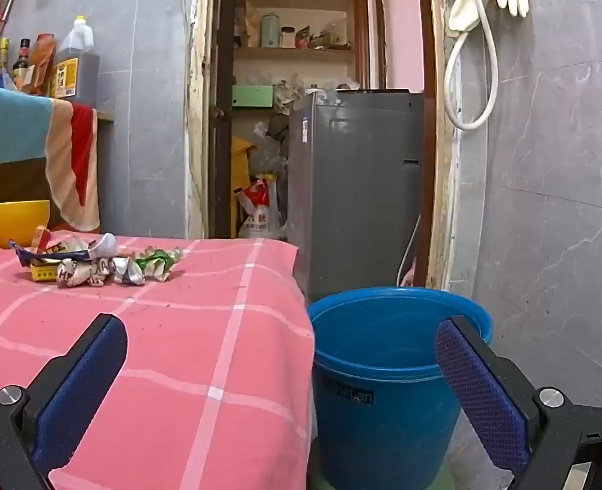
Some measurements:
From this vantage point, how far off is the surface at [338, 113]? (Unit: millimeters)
roughly 1274 millimeters

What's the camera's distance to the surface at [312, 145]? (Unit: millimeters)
roughly 1292 millimeters

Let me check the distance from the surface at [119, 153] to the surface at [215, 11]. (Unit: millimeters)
roughly 497 millimeters

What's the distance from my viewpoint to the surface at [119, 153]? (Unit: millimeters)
roughly 877 millimeters

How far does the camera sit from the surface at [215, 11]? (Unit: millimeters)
roughly 890 millimeters

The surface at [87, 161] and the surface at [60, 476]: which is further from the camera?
the surface at [87, 161]

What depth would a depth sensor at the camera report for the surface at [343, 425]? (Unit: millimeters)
roughly 427 millimeters

